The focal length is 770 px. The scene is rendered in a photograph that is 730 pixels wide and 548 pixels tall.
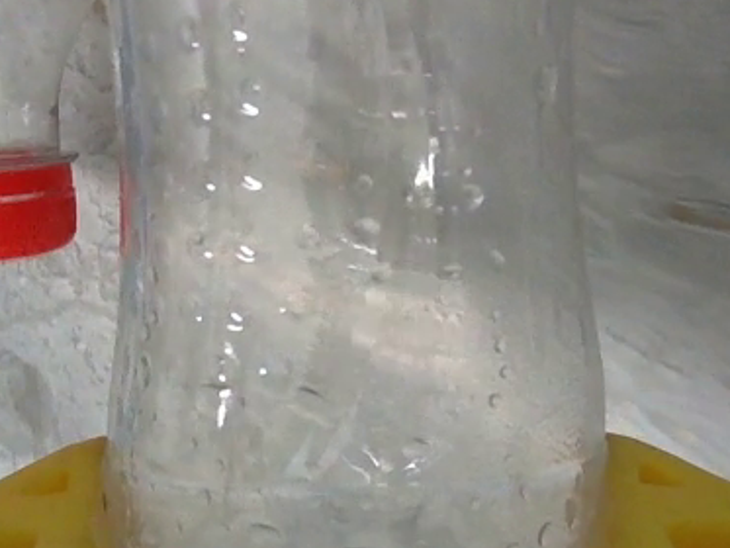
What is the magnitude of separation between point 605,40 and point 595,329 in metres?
0.053

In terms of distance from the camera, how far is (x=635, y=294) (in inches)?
5.61

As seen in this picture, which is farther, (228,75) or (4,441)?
(4,441)

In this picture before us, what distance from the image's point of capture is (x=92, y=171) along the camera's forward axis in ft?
0.578

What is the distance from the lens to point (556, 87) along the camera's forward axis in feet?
0.443

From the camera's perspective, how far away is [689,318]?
140mm

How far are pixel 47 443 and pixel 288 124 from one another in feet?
0.522

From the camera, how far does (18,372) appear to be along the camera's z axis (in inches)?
7.84

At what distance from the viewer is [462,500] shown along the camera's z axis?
7.5 centimetres

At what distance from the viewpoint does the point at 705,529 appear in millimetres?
74

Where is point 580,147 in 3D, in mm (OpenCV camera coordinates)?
(39, -23, 139)

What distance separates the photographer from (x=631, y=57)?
0.132 meters

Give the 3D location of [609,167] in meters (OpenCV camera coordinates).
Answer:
(0.044, -0.019, 0.138)

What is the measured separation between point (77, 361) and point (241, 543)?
0.431ft

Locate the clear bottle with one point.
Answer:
[339,222]

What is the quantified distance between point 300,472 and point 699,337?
9.5cm

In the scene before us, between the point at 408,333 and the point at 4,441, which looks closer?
the point at 408,333

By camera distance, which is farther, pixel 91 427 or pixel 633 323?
pixel 91 427
